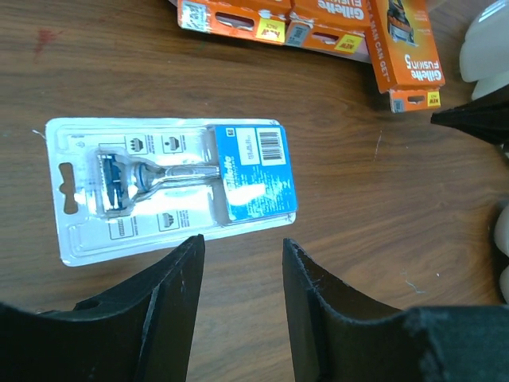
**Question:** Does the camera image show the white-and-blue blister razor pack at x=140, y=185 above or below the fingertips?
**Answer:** above

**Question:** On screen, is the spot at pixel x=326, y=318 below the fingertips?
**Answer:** yes

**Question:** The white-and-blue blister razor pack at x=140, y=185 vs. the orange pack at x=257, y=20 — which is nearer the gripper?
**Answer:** the white-and-blue blister razor pack

